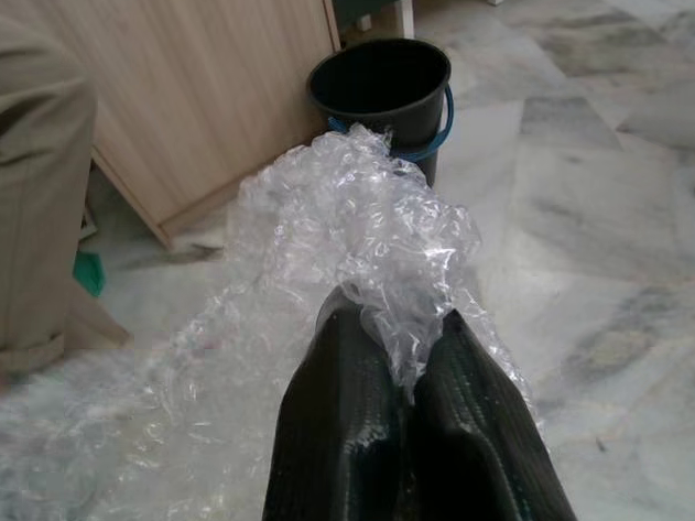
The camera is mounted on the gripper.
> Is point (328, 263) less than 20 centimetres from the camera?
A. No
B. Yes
B
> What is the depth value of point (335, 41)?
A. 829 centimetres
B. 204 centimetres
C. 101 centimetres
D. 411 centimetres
C
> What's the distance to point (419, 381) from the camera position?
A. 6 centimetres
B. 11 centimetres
A
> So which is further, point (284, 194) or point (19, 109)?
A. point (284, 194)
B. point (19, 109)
B
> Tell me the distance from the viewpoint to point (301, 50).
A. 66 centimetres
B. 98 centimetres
B
